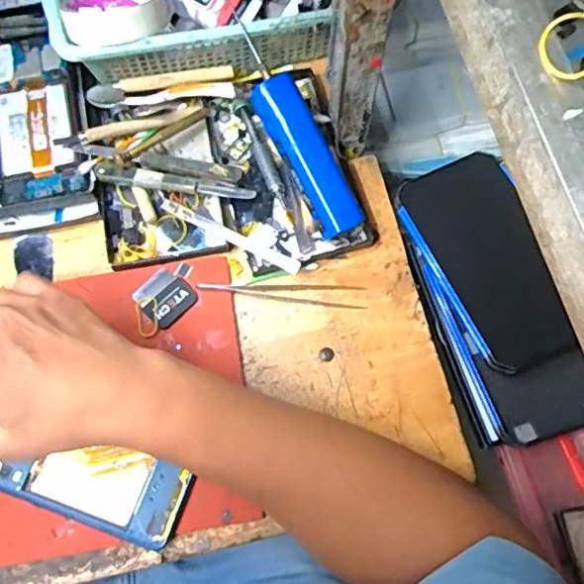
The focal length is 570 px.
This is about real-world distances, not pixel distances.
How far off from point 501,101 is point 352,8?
0.145 m

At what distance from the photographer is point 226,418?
327 millimetres

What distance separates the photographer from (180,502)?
388mm

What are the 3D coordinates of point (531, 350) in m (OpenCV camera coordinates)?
(0.182, 0.045, 0.431)

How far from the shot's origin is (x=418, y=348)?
0.440 m

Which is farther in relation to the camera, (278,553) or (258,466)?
(278,553)

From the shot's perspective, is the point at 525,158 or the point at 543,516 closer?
the point at 525,158

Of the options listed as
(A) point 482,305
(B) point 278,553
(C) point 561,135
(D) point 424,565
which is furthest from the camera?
(B) point 278,553

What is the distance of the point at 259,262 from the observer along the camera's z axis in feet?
1.482

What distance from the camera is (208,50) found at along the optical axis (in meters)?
0.483

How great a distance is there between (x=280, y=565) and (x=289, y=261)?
288 millimetres

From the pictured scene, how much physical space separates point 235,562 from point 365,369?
245mm

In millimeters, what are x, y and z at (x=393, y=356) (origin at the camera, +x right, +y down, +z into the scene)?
(79, 50, 438)

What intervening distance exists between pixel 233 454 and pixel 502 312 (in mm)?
250

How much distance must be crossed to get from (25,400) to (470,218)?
0.357 metres

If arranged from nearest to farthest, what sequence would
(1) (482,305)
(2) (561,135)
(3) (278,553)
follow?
(2) (561,135)
(1) (482,305)
(3) (278,553)

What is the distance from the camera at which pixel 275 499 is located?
32.7 cm

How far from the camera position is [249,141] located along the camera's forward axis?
0.501 metres

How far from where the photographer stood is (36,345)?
0.312 metres

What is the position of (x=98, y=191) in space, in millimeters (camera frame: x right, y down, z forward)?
(-159, -83, 466)

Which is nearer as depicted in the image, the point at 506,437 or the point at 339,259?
the point at 506,437

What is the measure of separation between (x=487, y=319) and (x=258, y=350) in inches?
7.30

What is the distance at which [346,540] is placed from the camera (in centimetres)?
32.3
